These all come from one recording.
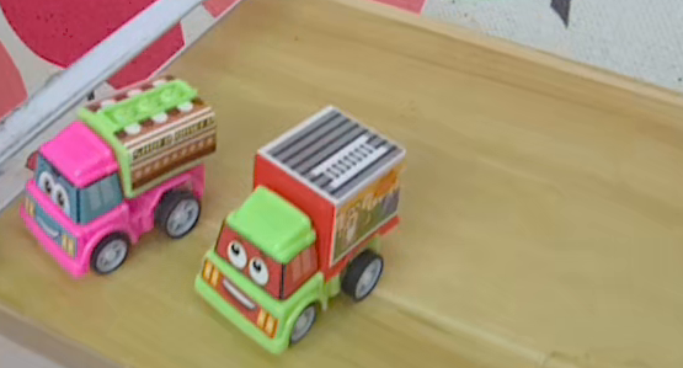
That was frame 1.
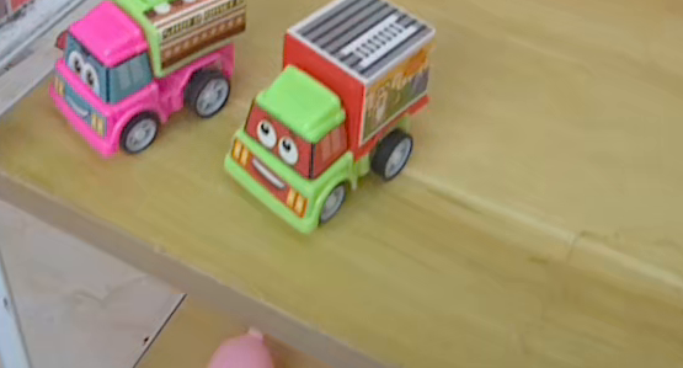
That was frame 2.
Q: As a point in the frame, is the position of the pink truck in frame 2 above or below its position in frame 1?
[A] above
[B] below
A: [A]
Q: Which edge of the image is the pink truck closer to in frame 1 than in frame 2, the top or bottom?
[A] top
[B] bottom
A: [B]
